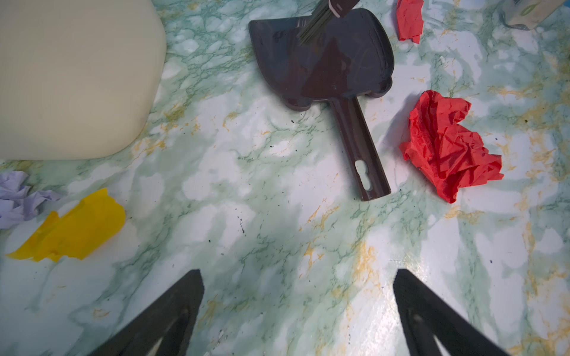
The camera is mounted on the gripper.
claw tip to the hand brush distance = 18.0 cm
claw tip to the dustpan handle at 359,146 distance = 14.4 cm
